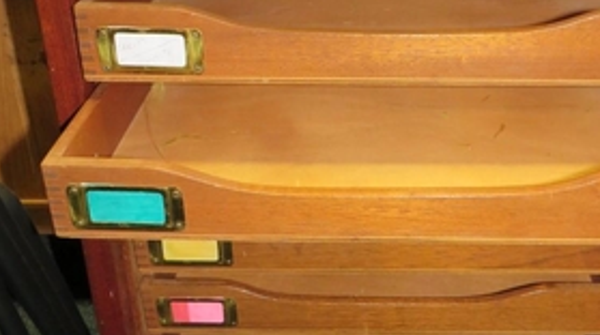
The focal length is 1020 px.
| the drawer label holder at (125,207) observed depth | 0.609m |
| the drawer label holder at (125,207) long side | 0.070m |
